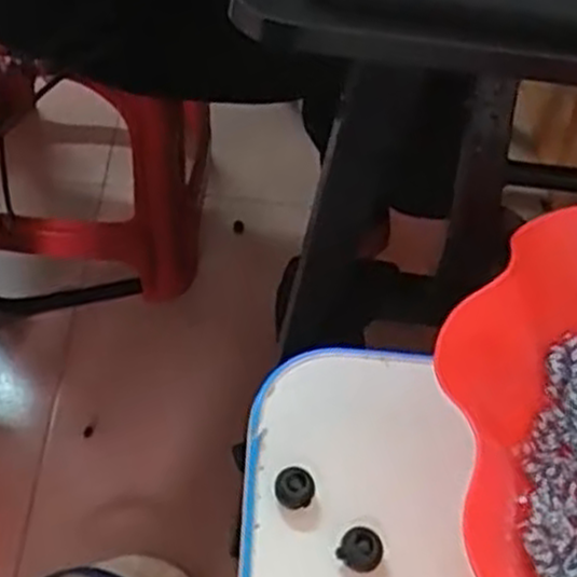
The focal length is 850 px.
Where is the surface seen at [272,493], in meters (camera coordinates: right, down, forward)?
(-0.007, 0.080, 0.351)

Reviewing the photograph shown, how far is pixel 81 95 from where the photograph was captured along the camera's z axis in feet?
4.009

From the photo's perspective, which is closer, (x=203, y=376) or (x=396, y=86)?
(x=396, y=86)

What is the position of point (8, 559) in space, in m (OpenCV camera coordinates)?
(-0.308, 0.292, 0.956)

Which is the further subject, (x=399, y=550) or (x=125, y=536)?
(x=125, y=536)

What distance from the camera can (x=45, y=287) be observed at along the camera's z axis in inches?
43.51

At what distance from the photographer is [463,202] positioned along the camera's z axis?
0.549 metres

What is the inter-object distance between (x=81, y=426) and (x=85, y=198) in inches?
14.53

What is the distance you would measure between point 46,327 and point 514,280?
865 millimetres

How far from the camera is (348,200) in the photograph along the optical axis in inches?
19.59

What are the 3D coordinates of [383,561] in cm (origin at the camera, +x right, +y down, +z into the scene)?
(3.5, 10.1, 34.0)

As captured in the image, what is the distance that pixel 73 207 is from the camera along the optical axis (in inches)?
49.27

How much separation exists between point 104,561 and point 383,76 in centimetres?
69.1

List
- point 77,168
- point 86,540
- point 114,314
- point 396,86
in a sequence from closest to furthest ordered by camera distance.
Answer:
1. point 396,86
2. point 86,540
3. point 114,314
4. point 77,168

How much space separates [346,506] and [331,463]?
0.71 inches

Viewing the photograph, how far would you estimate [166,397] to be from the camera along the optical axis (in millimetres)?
1055

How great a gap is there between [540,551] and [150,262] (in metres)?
0.847

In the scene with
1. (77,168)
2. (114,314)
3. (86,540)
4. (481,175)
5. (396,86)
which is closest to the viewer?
(396,86)

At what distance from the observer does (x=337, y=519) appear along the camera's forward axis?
0.350 meters

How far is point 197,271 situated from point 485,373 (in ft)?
2.739

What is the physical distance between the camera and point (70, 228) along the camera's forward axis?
1.039 meters

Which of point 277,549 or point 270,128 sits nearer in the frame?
point 277,549

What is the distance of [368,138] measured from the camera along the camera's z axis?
1.526 feet
